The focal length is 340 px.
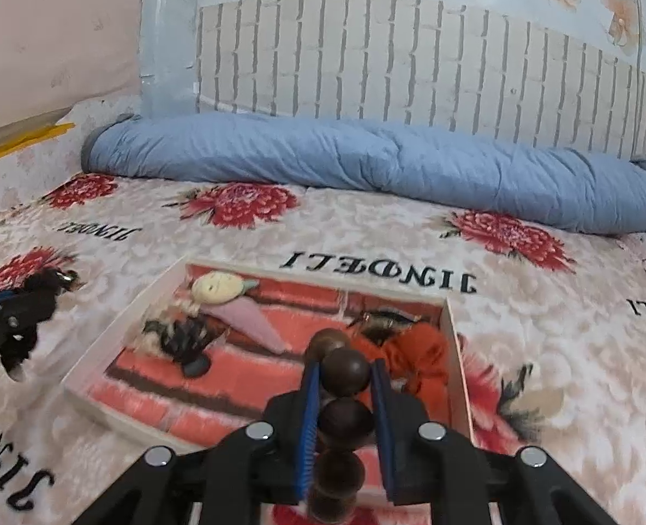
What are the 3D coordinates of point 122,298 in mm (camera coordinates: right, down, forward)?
(-258, 43, 376)

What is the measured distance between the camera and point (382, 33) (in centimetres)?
93.4

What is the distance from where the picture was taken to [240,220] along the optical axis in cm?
61.5

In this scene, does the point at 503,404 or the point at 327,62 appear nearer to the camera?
the point at 503,404

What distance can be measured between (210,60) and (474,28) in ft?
3.163

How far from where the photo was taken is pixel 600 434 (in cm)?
20.7

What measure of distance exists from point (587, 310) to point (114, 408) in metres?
0.590

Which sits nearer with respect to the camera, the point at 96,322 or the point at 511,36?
the point at 96,322

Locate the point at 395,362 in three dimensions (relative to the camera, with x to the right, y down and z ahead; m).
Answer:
(0.055, 0.077, 0.247)

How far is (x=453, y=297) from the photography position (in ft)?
1.361

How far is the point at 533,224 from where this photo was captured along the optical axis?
2.261 feet

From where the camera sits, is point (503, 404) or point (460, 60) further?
point (460, 60)

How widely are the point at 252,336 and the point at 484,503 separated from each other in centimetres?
29.0

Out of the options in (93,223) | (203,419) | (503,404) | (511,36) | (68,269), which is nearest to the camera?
(203,419)

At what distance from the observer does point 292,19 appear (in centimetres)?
96.2

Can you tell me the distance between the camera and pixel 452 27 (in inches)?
34.17

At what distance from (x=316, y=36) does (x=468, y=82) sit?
542 millimetres

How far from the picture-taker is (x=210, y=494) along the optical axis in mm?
52

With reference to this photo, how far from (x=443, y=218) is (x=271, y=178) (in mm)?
410

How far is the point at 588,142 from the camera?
911 mm

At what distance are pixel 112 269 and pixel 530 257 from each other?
0.693 meters

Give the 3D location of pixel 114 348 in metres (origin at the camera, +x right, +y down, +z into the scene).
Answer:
(-0.206, 0.081, 0.276)

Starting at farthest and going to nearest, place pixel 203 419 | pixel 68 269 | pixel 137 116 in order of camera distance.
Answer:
1. pixel 137 116
2. pixel 68 269
3. pixel 203 419
